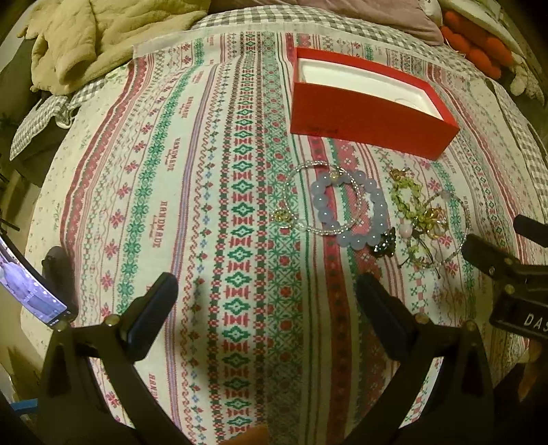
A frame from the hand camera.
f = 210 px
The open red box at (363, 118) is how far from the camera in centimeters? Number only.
16.0
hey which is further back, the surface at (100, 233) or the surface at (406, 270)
surface at (100, 233)
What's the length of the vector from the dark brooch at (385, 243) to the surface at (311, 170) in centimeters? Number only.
8.5
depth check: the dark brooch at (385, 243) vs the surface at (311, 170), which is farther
surface at (311, 170)
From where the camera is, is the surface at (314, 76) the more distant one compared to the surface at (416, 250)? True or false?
true
